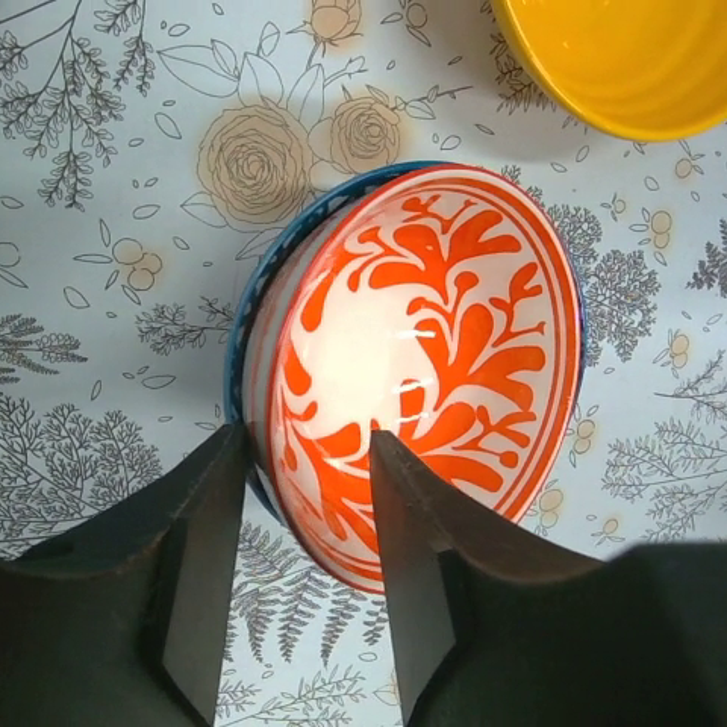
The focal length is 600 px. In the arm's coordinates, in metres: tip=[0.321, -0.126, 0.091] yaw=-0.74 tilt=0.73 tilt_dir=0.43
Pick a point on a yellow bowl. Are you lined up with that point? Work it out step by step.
Yellow bowl: at (645, 68)
Where the gripper would land if it went straight down: (279, 414)
Offset right in the picture ≈ 0.139 m
Offset up in the picture ≈ 0.110 m
Picture right, in the arm's axes = (cos(yaw), sin(yaw)) = (cos(-0.74), sin(-0.74)) = (0.738, -0.674)
Picture up, in the arm's axes = (-sin(yaw), cos(yaw)) = (0.674, 0.738)
Move = offset right · picture right + offset up · picture up = 0.139 · (0.738, -0.674) + 0.110 · (0.674, 0.738) = (0.177, -0.013) m
Target = tip + move = (0.321, -0.126) + (0.177, -0.013) = (0.498, -0.139) m
Distance to move = √(0.177² + (-0.013)²) = 0.177 m
Lined up (within 0.02 m)? 0.177 ≥ 0.02, so no
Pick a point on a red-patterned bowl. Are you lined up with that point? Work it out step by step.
Red-patterned bowl: at (420, 318)
Where the gripper would land if it went straight down: (279, 414)
Offset right in the picture ≈ 0.051 m
Offset up in the picture ≈ 0.025 m
Picture right, in the arm's axes = (cos(yaw), sin(yaw)) = (cos(-0.74), sin(-0.74)) = (0.738, -0.674)
Picture up, in the arm's axes = (-sin(yaw), cos(yaw)) = (0.674, 0.738)
Move = offset right · picture right + offset up · picture up = 0.051 · (0.738, -0.674) + 0.025 · (0.674, 0.738) = (0.054, -0.016) m
Target = tip + move = (0.321, -0.126) + (0.054, -0.016) = (0.375, -0.142) m
Distance to move = √(0.054² + (-0.016)²) = 0.056 m
Lined up (within 0.02 m)? 0.056 ≥ 0.02, so no
